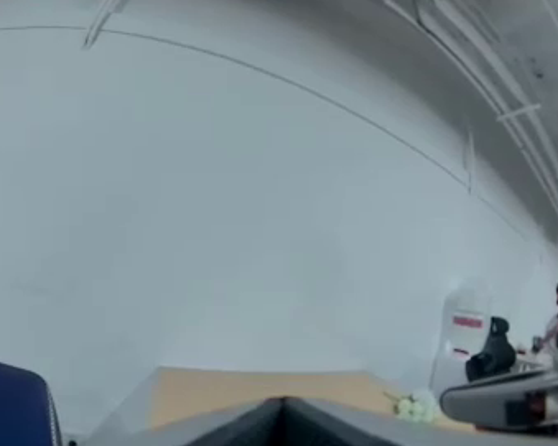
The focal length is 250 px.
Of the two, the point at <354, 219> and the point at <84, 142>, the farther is the point at <354, 219>.
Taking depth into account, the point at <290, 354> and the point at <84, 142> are 46.9 inches apart.
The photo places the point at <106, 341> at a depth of 27.6 inches.
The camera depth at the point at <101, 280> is 29.1 inches.
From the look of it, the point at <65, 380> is 23.8 inches from the camera.
